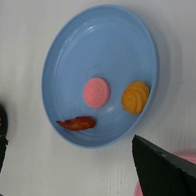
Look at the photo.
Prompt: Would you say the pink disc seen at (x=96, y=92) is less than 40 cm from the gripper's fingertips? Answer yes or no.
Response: Yes

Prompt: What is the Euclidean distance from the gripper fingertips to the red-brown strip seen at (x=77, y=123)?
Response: 16.2 cm

